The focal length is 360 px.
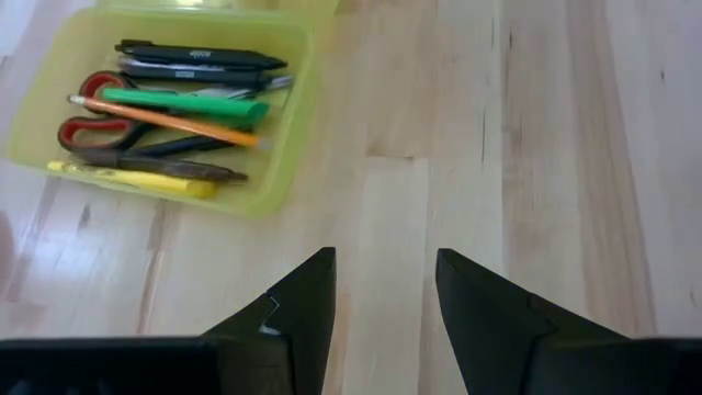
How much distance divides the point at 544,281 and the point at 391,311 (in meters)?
0.091

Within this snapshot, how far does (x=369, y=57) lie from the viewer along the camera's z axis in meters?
0.270

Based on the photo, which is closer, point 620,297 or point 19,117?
point 620,297

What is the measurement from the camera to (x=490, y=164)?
23.1cm

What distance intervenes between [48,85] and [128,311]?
23.3 centimetres

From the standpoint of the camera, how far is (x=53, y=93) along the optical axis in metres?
0.318

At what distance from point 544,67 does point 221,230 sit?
0.253 m

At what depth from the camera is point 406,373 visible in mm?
205

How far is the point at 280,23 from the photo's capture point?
11.38 inches

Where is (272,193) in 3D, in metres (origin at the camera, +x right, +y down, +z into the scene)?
(-0.058, -0.006, 0.252)

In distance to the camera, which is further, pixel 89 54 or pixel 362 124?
pixel 89 54

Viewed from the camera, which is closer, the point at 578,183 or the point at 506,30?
the point at 578,183

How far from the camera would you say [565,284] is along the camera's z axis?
0.668 ft

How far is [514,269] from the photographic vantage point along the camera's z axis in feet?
0.691

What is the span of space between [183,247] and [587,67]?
306mm

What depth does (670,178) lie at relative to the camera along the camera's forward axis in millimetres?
210

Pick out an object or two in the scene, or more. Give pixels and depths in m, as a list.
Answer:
- green marker [180, 104]: 0.265 m

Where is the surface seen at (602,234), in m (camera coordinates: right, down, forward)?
(0.147, 0.019, 0.208)
